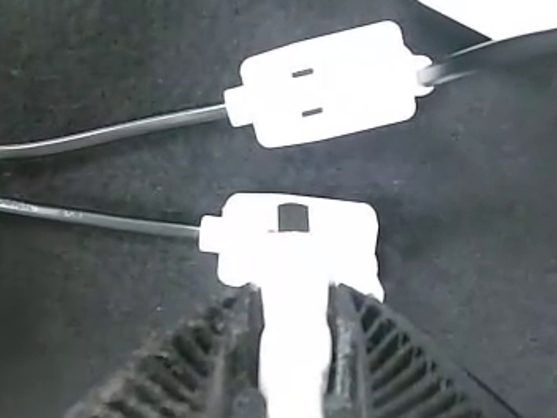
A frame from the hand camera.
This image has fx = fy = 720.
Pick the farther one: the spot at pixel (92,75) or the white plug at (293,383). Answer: The spot at pixel (92,75)
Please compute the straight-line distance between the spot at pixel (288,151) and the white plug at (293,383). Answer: 12.1 cm
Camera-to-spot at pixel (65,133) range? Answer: 23.8 cm
